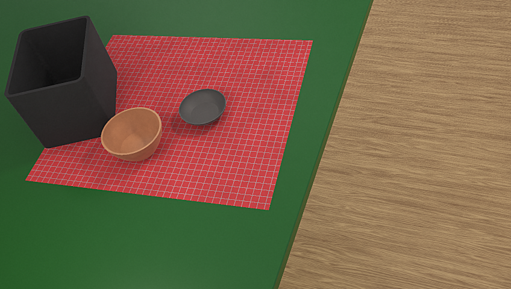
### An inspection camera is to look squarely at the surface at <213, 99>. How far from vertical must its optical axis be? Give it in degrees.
37

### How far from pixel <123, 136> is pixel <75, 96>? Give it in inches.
4.9

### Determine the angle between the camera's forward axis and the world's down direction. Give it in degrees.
40

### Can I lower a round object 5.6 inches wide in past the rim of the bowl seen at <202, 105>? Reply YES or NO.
NO

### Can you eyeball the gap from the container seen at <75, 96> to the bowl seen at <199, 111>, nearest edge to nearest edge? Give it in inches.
5.7

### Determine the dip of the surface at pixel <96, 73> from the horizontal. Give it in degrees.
90

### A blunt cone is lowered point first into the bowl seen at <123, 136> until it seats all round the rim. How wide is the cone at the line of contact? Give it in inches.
4.4

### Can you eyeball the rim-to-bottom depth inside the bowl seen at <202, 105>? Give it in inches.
0.8

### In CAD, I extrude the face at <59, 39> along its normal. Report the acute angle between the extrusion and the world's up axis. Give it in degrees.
90

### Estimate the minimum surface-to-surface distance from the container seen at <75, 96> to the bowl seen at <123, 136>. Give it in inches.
0.9

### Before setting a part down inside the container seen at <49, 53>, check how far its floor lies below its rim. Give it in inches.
5.8

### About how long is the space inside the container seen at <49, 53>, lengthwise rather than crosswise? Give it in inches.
7.7

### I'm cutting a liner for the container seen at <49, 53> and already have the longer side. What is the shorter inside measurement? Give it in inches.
5.6

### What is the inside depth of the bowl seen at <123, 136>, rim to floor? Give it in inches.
1.8

